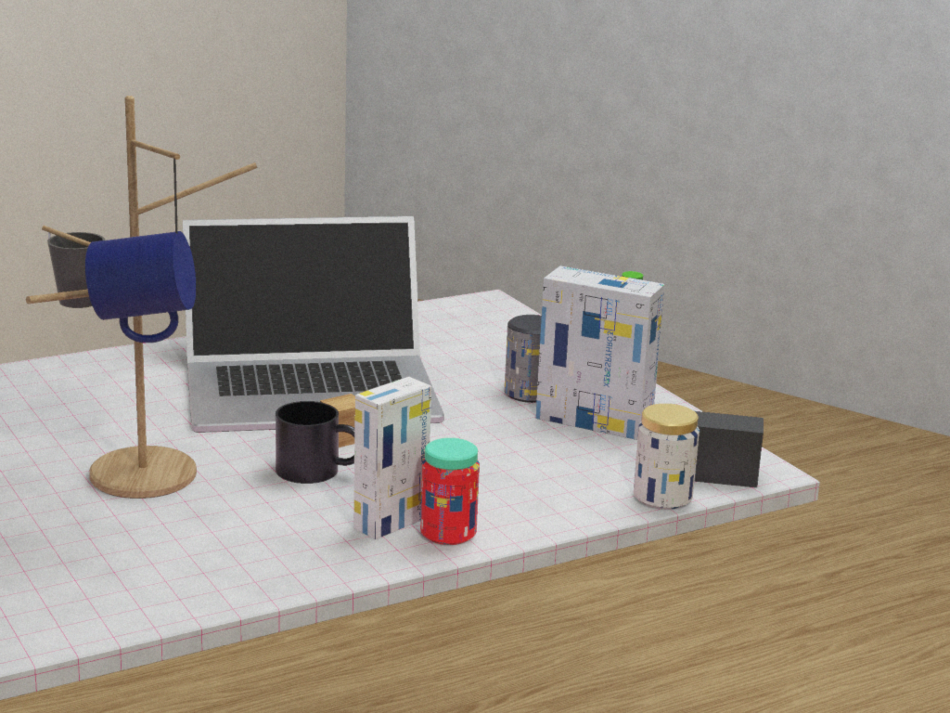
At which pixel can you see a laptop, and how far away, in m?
(299, 315), 2.473 m

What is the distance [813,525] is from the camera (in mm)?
4117

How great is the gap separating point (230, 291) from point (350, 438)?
0.373 metres

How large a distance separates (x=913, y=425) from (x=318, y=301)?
8.825ft

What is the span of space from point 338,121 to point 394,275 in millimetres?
3066

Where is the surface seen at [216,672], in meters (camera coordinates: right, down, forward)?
(-0.525, 0.642, 3.390)

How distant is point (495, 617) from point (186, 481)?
1.667 metres

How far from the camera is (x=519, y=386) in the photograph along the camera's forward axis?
2.369 m

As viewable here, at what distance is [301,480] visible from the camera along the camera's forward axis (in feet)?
6.897

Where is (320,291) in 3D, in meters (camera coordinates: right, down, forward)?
(-0.230, -0.097, 2.482)

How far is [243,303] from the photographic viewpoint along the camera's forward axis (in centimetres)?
246.0

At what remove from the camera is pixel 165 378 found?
2409 mm

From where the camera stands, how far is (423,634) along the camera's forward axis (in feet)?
11.681

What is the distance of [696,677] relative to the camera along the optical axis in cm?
344.5

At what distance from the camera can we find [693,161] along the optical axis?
485.6 centimetres

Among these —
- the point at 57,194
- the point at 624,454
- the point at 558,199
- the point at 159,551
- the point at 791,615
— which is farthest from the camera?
the point at 558,199

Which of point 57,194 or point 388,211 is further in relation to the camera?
point 388,211
